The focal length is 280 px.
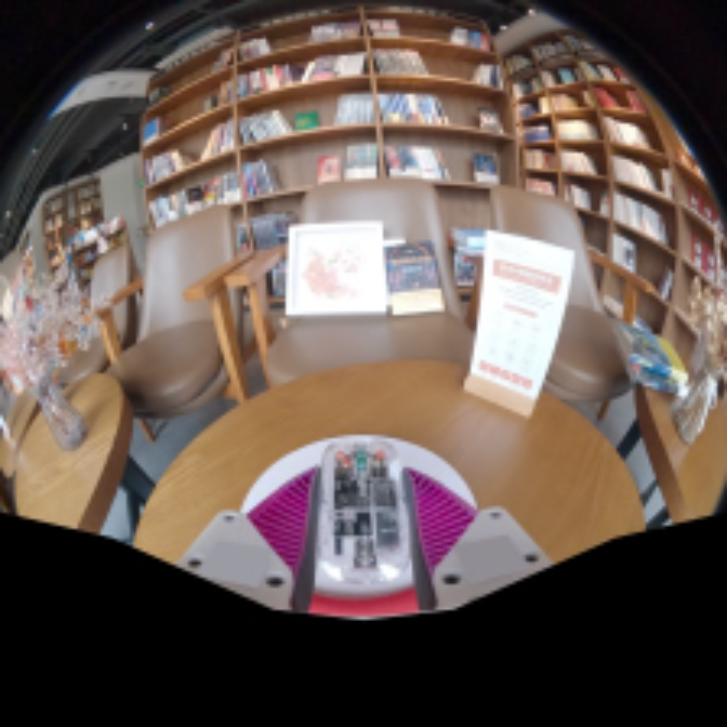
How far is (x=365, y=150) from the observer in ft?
4.455

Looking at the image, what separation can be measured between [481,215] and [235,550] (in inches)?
89.30

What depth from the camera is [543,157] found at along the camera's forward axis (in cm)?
200.5

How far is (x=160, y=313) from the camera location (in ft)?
2.953

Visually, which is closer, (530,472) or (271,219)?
(530,472)

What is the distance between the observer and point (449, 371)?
0.428 meters

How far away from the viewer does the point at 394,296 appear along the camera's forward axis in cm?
80.6

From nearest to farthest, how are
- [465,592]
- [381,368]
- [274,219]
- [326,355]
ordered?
1. [465,592]
2. [381,368]
3. [326,355]
4. [274,219]

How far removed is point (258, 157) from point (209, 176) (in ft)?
1.367

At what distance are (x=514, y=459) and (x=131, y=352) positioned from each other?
3.762 feet

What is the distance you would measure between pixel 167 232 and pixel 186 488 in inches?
41.26

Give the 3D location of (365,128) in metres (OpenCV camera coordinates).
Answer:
(0.008, -1.416, 1.273)

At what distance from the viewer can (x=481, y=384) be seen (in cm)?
37.4

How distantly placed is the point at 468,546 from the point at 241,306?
92.7 cm

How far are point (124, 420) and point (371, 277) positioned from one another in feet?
2.455

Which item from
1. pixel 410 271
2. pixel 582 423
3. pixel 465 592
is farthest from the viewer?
pixel 410 271

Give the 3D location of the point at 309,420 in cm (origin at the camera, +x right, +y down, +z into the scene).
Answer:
(-7.1, 7.6, 36.4)

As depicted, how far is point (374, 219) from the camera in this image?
0.838m

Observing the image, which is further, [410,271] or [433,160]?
[433,160]

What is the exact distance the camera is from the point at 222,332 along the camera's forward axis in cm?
70.5

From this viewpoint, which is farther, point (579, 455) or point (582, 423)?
point (582, 423)

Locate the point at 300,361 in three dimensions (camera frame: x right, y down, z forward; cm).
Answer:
(-14.6, -0.1, 64.2)

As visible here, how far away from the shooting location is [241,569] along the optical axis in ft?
0.205
